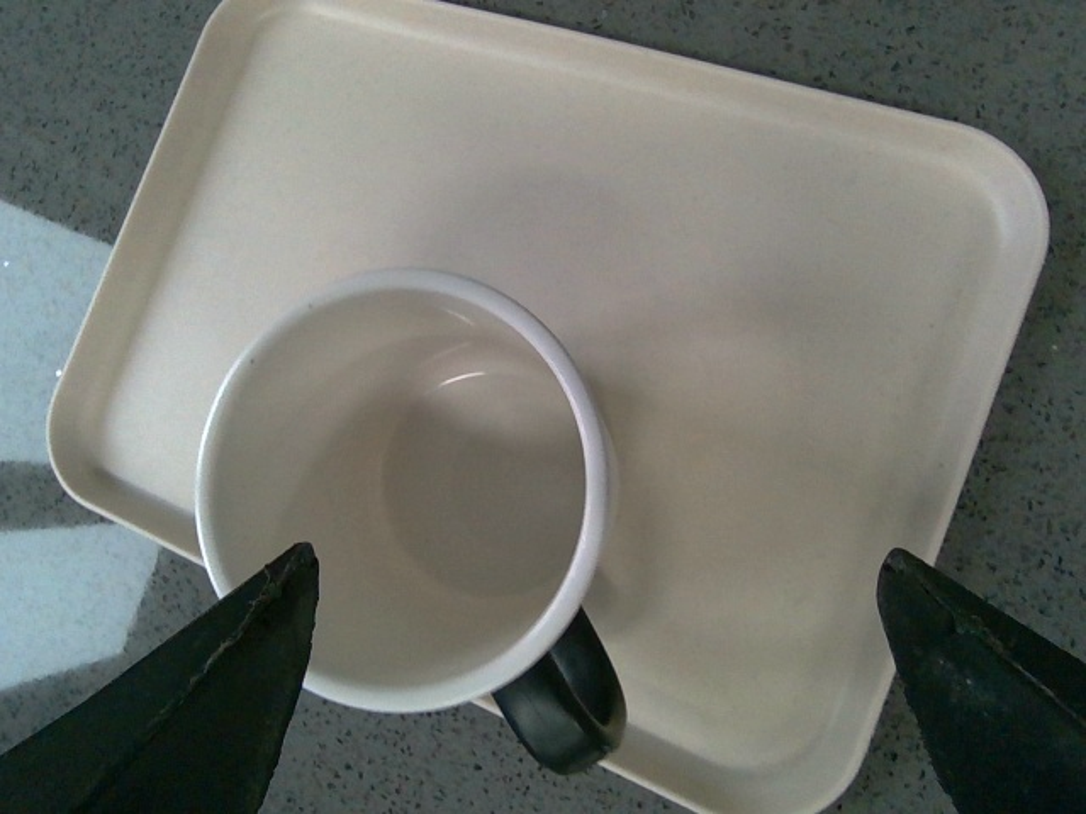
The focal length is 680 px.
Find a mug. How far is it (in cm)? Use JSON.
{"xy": [409, 428], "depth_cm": 23.6}
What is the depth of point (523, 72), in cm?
25.0
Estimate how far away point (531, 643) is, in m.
0.138
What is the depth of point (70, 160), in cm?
28.8
